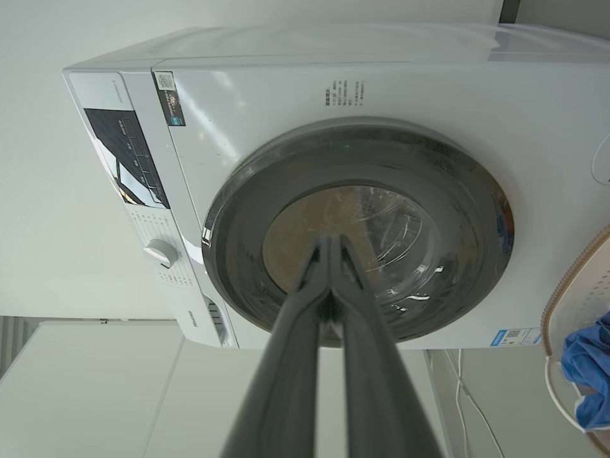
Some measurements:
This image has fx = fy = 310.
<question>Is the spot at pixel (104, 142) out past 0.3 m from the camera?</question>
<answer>yes</answer>
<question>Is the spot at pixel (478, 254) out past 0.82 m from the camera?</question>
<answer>no</answer>
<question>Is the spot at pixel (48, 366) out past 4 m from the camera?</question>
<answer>no</answer>
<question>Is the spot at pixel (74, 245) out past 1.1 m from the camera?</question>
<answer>yes</answer>
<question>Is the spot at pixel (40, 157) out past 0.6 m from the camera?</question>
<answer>yes</answer>
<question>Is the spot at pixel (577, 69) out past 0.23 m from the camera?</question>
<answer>yes</answer>
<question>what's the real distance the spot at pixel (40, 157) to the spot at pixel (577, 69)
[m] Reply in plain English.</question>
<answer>The spot at pixel (577, 69) lies at a distance from the spot at pixel (40, 157) of about 1.564 m.</answer>
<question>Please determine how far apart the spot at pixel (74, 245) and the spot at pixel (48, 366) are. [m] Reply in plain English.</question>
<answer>The distance separating the spot at pixel (74, 245) and the spot at pixel (48, 366) is roughly 0.686 m.</answer>
